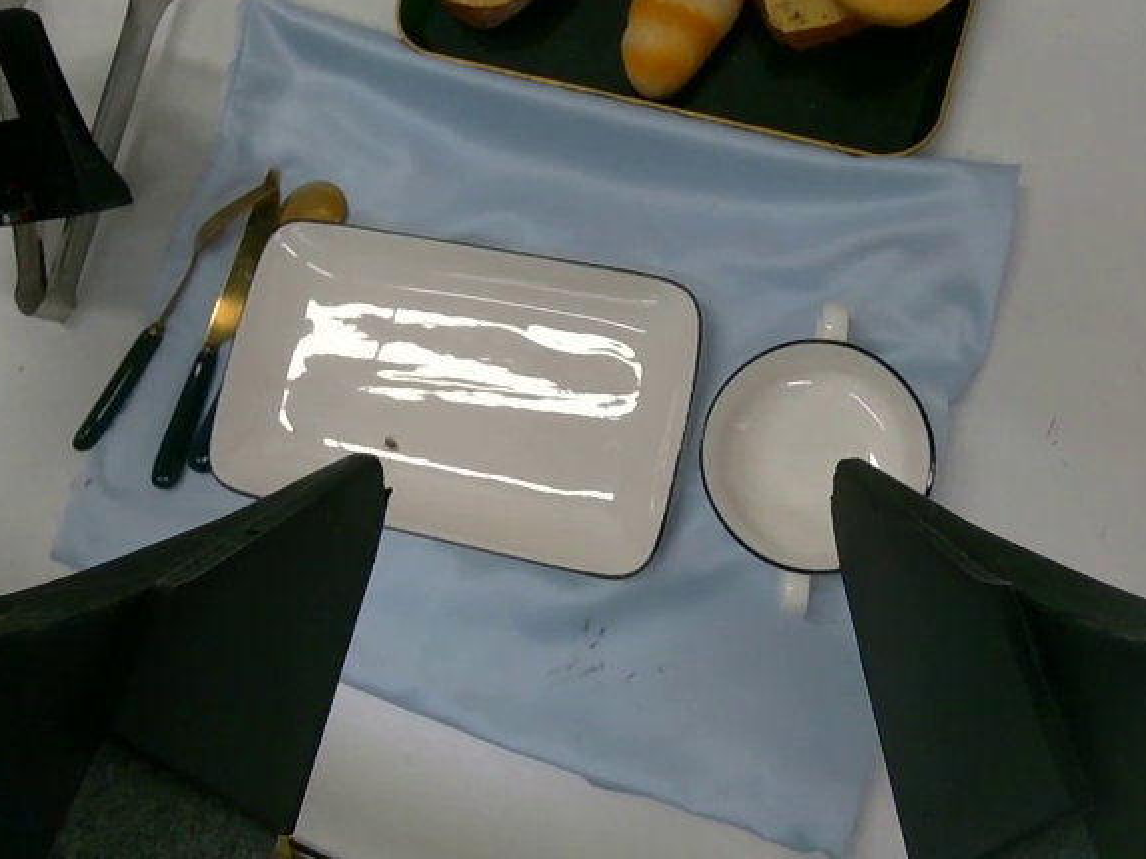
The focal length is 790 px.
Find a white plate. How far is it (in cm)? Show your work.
Pixel: (518, 384)
Edges: (237, 339), (681, 438)
Size in pixels = sqrt((681 - 237)**2 + (438 - 339)**2) = 455 px
Real size ~ 24.9 cm
Depth = focal length * real size / size in pixels = 790 * 24.9 / 455 = 43.2 cm
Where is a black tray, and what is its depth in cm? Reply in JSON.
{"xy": [867, 90], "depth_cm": 42.8}
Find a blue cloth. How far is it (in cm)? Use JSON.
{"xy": [667, 684], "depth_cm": 39.5}
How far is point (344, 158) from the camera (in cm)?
46.3
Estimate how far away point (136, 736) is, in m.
0.079
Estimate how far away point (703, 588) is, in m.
0.399
